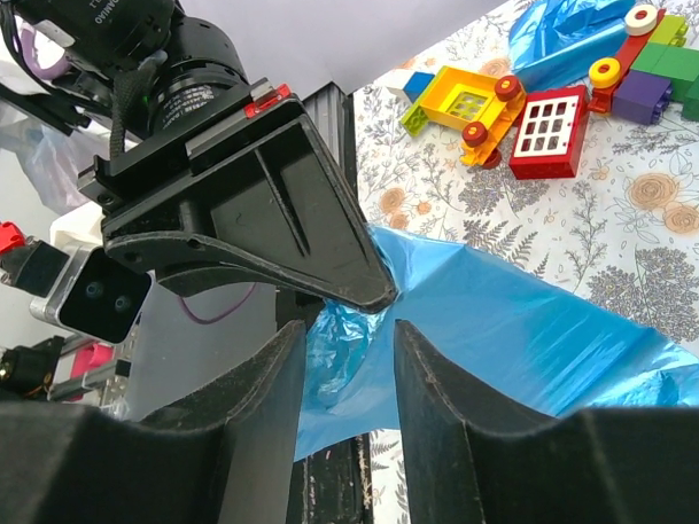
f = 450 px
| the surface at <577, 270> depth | 436 millimetres. |
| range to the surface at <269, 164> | 184 millimetres. |
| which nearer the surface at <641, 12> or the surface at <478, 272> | The surface at <478, 272>. |
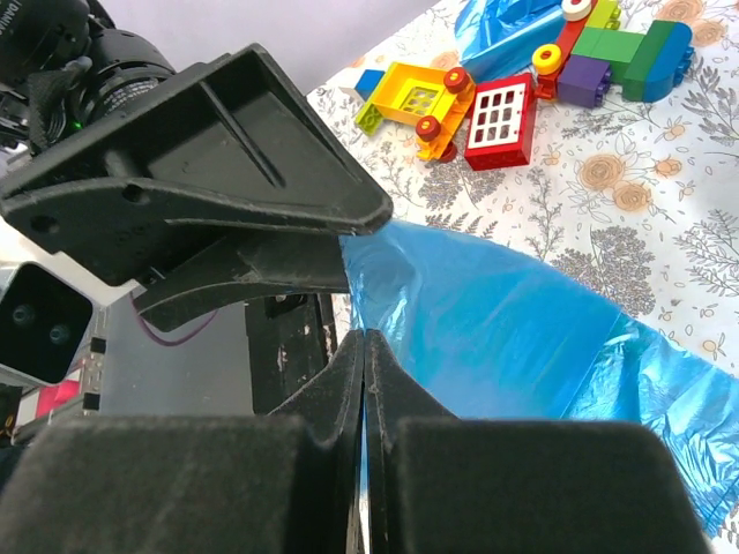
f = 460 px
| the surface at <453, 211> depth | 520 millimetres. |
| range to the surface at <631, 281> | 395 millimetres. |
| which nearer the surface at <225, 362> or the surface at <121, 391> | The surface at <225, 362>. |
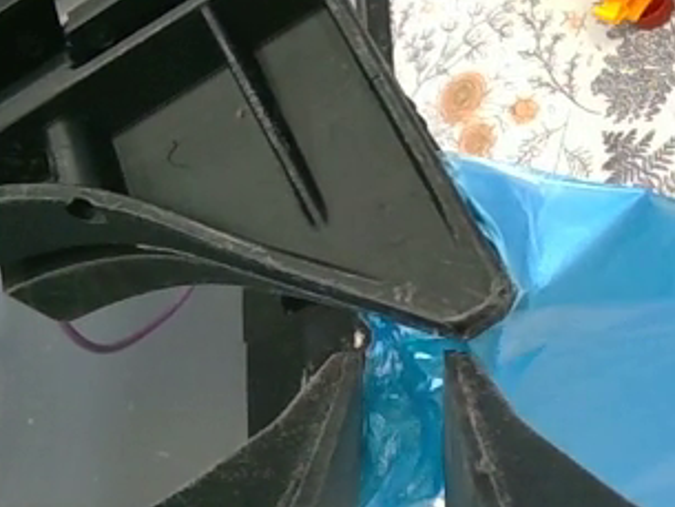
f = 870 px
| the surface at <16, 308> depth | 900 millimetres. |
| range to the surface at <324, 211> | 157 millimetres. |
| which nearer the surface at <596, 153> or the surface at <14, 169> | The surface at <14, 169>. |
